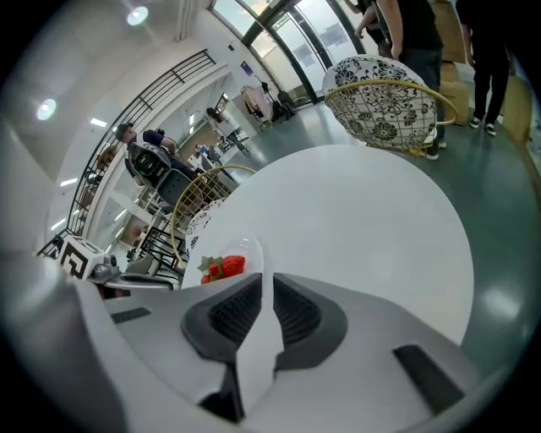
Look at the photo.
At what distance from the camera does the plate at (253, 248) appear?
Depth: 19.5 centimeters.
What's the 3D distance the plate at (253, 248) to pixel (156, 190)?
Around 132.7 centimeters.
I want to know how far pixel (359, 126) is from the camera.
I'd estimate 36.6 centimeters.
Range to pixel (281, 219)?
19.5 centimeters from the camera.
Tell me the distance between pixel (297, 259) and pixel (379, 159).
Straight line: 18.7 centimeters.
Which is at less depth: pixel (156, 190) or pixel (297, 259)?
pixel (297, 259)
Compute the depth of pixel (330, 141) in camera coordinates.
About 154.0 centimeters.
